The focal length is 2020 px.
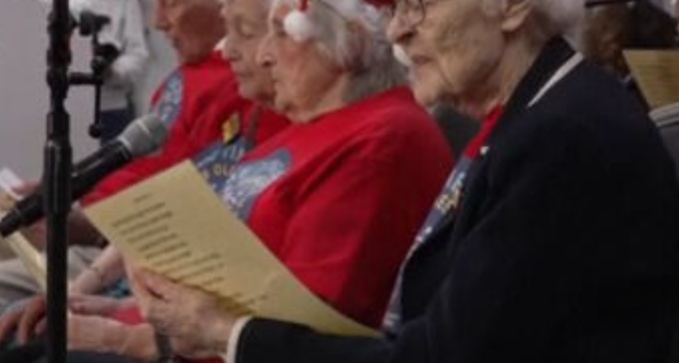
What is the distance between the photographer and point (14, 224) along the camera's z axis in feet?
8.01

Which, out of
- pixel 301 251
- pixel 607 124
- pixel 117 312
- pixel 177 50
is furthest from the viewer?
pixel 177 50

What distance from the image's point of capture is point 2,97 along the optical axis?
249 inches

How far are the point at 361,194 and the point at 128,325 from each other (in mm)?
514

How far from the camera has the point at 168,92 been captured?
399 cm

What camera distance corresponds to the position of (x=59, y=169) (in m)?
2.13

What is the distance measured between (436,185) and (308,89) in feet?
1.22

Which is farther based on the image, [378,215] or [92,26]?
[92,26]

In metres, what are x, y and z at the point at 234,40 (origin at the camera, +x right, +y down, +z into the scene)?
(-0.17, -0.23, 3.31)

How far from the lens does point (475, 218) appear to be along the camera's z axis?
1937mm

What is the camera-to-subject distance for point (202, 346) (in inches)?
85.1

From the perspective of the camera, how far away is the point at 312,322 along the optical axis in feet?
6.90

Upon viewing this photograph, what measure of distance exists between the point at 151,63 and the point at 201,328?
853cm

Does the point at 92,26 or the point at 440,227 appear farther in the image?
the point at 92,26

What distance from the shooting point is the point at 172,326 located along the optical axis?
2.18m

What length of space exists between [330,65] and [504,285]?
105 cm

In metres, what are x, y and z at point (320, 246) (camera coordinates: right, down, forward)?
(-0.02, 0.08, 2.45)

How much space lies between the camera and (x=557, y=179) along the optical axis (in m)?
1.84

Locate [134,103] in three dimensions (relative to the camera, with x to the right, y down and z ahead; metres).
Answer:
(-1.04, -0.39, 10.18)

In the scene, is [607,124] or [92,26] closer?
[607,124]

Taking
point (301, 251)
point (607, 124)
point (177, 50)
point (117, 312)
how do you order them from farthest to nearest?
point (177, 50) → point (117, 312) → point (301, 251) → point (607, 124)

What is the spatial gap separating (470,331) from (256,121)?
62.3 inches

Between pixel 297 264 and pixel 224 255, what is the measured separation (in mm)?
342
